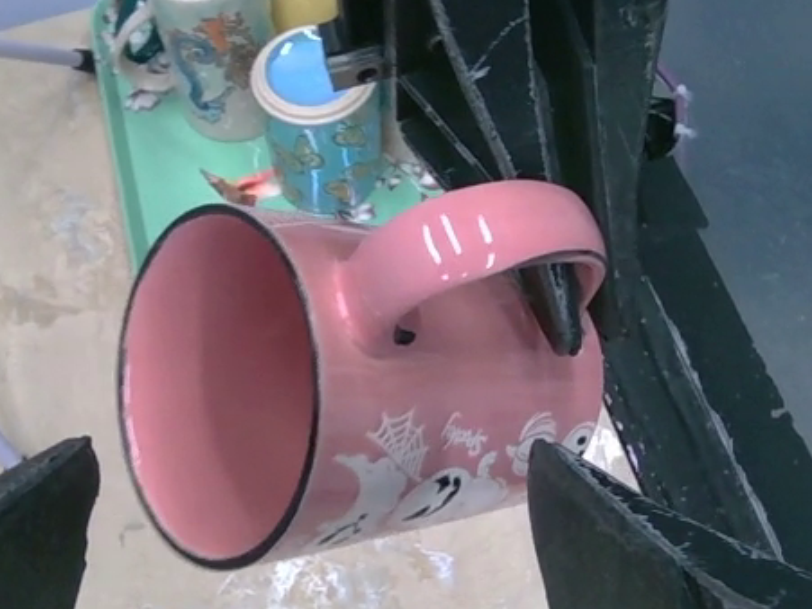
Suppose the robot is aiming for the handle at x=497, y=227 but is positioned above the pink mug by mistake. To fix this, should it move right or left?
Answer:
right
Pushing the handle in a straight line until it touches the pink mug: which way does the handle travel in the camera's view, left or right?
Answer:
left
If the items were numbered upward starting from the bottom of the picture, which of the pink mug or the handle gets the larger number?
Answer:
the handle
